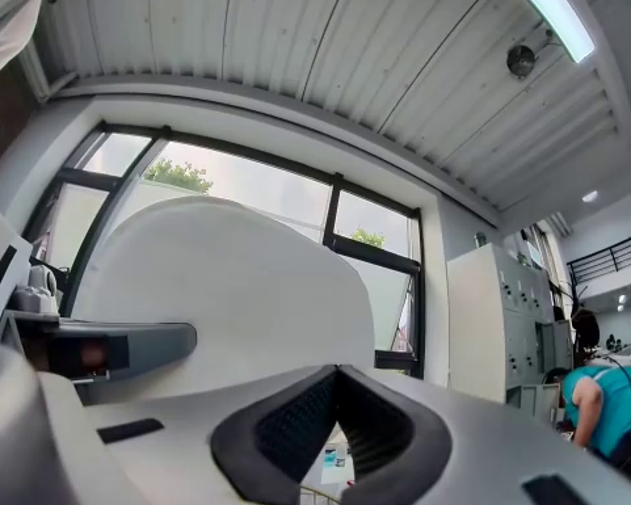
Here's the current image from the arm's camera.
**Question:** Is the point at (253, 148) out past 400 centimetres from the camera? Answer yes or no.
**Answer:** No.

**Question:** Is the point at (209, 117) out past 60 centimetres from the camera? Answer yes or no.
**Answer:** Yes.

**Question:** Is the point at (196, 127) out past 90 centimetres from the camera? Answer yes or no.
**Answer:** Yes.

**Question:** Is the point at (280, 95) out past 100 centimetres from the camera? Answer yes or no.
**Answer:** Yes.

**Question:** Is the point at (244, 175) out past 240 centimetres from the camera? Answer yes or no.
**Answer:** No.

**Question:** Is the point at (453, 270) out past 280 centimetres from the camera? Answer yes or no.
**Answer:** No.

